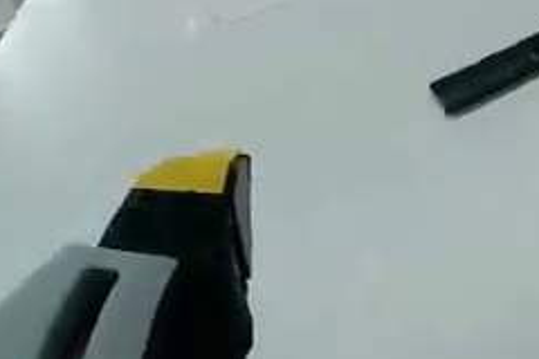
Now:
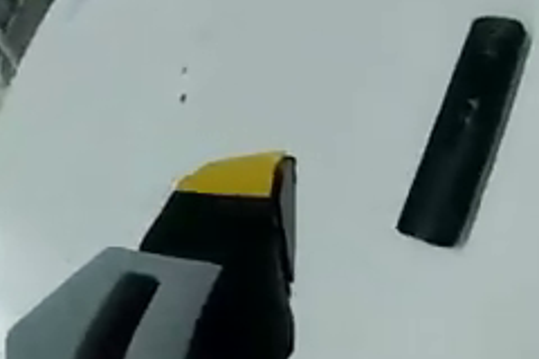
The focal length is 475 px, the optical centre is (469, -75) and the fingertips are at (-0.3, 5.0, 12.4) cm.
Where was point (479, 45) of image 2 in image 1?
out of view
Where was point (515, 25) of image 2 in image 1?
out of view
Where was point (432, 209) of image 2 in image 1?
[467, 87]
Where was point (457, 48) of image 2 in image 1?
out of view
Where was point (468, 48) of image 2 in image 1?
out of view
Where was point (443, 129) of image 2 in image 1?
[506, 55]
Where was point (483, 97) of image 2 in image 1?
out of view
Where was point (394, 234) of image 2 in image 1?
[426, 88]
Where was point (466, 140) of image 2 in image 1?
[512, 67]
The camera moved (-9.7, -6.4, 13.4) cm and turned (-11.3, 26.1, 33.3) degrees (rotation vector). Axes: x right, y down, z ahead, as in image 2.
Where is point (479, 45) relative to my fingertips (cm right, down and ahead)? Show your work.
Match in image 1: out of view, so can't triangulate
Depth ~ 29.9 cm
Right of the camera ~ 0.6 cm
Down from the camera ~ 7.8 cm
From the fingertips = (right, down, depth) - fingertips = (0.6, 7.8, 29.9) - (-0.3, 5.0, 12.4) = (0.9, 2.8, 17.5) cm
If I closed now, would that point be between the fingertips? no
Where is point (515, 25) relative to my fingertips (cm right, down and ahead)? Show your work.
Match in image 1: out of view, so can't triangulate
Depth ~ 30.5 cm
Right of the camera ~ 3.0 cm
Down from the camera ~ 6.6 cm
From the fingertips = (right, down, depth) - fingertips = (3.0, 6.6, 30.5) - (-0.3, 5.0, 12.4) = (3.3, 1.6, 18.1) cm
If I closed now, would that point be between the fingertips? no
